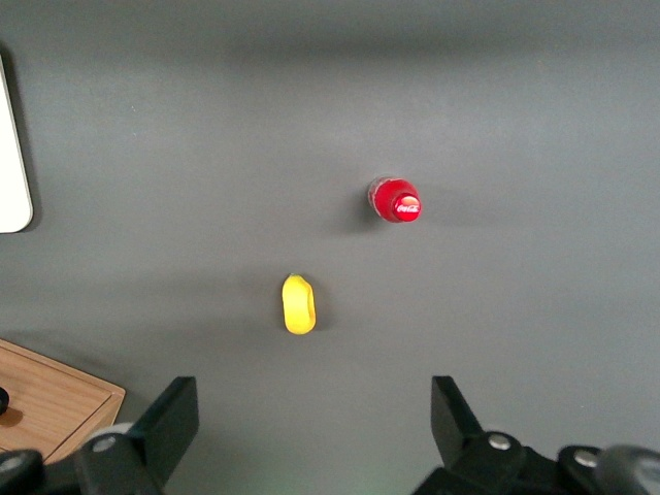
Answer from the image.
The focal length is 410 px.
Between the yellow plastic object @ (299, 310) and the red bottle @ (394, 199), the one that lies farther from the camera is the yellow plastic object.
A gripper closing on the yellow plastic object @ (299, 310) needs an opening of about 4.2 cm.
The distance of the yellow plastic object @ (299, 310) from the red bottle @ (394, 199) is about 20.6 cm.
